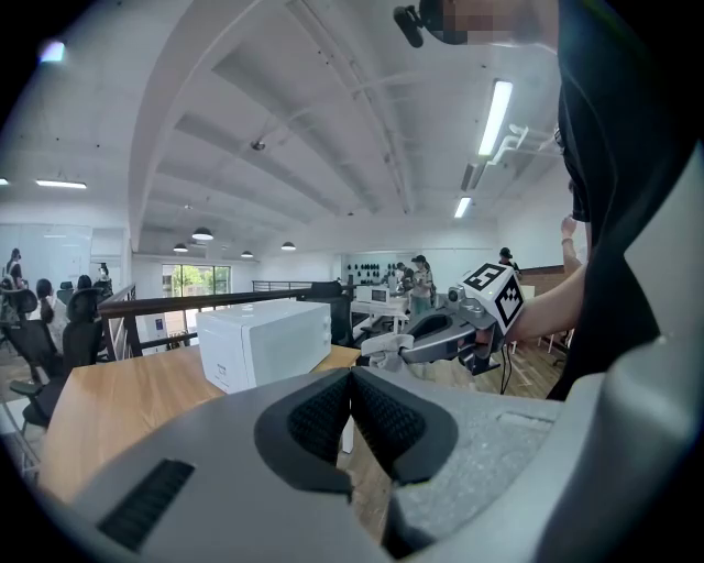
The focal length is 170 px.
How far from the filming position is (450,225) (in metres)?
4.88

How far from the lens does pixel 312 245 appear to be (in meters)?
6.20

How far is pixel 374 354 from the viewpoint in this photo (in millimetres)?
209

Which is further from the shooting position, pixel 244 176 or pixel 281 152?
pixel 244 176

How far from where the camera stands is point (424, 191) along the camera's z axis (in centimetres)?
407.3

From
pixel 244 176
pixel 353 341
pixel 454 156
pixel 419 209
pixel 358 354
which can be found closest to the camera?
pixel 358 354

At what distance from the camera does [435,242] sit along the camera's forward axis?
5.08 metres

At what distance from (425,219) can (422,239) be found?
69.8 centimetres

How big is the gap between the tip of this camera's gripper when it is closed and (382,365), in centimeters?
11.4

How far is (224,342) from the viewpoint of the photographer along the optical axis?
378 mm

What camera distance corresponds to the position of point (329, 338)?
75.7cm

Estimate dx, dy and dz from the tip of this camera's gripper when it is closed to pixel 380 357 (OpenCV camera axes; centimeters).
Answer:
(3.0, 4.6, 9.7)

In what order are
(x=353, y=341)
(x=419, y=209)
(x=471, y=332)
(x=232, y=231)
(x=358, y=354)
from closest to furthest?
(x=471, y=332) < (x=358, y=354) < (x=353, y=341) < (x=419, y=209) < (x=232, y=231)

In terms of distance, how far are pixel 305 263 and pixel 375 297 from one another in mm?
4438

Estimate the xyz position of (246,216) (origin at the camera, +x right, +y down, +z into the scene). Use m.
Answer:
(-3.836, -2.455, 5.294)

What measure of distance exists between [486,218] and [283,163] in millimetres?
6179

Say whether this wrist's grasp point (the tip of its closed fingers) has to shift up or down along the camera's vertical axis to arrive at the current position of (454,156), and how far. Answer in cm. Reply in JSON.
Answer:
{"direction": "up", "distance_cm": 253.4}

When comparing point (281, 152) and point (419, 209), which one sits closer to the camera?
point (281, 152)

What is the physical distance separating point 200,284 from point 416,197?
26.545 ft

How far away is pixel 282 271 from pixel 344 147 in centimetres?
506.9

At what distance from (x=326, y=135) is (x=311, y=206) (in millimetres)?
3107

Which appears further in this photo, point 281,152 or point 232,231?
point 232,231

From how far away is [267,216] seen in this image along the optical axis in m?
5.51

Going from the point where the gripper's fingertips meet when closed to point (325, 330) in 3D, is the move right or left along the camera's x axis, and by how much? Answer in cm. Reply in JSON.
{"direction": "left", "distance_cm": 12.6}

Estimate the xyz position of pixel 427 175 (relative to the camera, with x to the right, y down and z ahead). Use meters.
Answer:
(1.766, -2.505, 3.285)

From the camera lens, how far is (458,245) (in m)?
4.82

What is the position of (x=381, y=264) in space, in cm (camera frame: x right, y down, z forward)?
(105.5, -64.9, 582.5)
